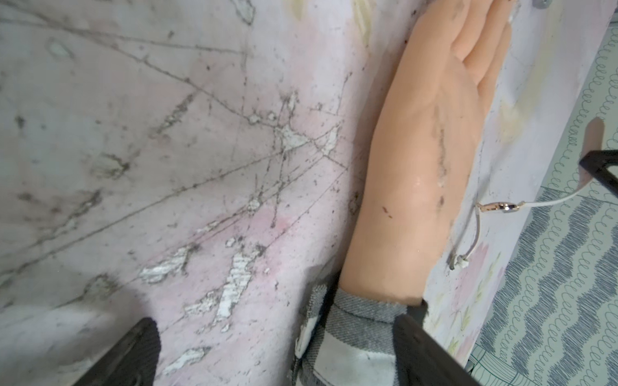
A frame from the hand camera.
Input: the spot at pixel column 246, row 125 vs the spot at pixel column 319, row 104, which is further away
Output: the spot at pixel column 319, row 104
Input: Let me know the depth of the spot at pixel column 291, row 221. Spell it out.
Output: thirteen centimetres
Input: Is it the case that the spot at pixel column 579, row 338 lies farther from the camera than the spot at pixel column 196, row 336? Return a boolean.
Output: true
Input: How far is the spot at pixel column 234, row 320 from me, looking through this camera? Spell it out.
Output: thirteen centimetres
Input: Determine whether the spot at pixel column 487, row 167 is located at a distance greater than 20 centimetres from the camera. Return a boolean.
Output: true
